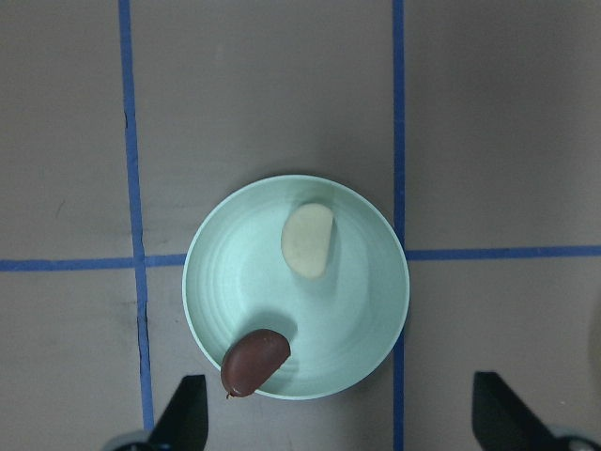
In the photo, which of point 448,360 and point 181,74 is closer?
point 181,74

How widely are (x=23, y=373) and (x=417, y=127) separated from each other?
1.441 feet

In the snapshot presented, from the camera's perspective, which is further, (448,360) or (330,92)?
(448,360)

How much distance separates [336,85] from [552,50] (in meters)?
0.196

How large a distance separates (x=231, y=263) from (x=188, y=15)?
22.4 cm

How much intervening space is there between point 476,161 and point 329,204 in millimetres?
141

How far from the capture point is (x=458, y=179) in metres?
0.399

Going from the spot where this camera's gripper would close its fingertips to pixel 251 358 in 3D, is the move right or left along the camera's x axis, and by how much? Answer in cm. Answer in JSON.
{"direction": "left", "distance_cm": 5.7}

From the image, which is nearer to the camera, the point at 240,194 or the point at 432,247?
the point at 240,194

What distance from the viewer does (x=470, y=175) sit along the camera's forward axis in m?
0.398

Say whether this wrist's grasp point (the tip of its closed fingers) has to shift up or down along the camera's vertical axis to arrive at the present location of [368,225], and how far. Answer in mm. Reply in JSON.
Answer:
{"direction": "up", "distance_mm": 57}

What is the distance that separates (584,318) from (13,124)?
1.841 feet

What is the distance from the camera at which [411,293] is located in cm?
41.0

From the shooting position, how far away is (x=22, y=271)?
15.97 inches

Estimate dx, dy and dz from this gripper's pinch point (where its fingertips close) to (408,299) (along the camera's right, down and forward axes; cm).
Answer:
(7.9, 0.7, 22.2)

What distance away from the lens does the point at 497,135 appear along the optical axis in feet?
1.295

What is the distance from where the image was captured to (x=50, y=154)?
1.293 ft

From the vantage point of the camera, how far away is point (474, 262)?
407 millimetres

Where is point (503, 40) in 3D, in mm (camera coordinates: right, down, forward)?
(177, -164, 386)

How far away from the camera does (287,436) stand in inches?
16.73

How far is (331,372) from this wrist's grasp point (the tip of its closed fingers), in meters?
0.258

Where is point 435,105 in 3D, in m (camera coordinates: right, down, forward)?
(0.118, -0.107, 0.391)

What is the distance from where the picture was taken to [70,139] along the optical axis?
0.393 m

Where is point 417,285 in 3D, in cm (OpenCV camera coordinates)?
(10.6, 5.7, 40.9)

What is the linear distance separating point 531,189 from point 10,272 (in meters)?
0.491
